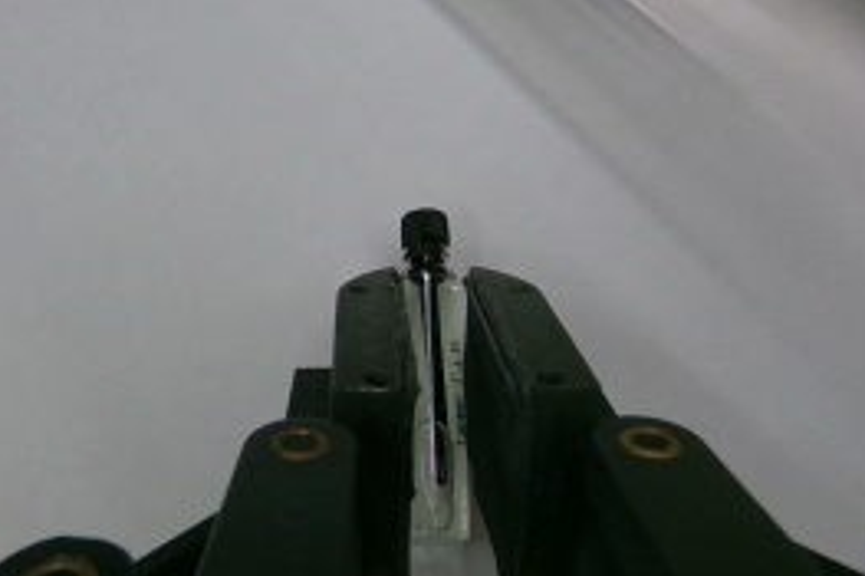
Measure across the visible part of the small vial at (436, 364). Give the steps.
Real size ≈ 4.6 cm
Endpoints: (430, 208), (444, 540)
Size in pixels = √((444 − 430)² + (540 − 208)²) = 332 px
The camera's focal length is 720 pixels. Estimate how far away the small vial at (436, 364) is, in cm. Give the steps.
Distance = focal length × real size ÷ size in pixels = 720 × 4.6 ÷ 332 = 10.0 cm
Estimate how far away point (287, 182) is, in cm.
14.0
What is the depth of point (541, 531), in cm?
7.4
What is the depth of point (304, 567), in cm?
5.3
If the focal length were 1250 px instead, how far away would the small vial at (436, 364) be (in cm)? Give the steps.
Distance = focal length × real size ÷ size in pixels = 1250 × 4.6 ÷ 332 = 17.3 cm
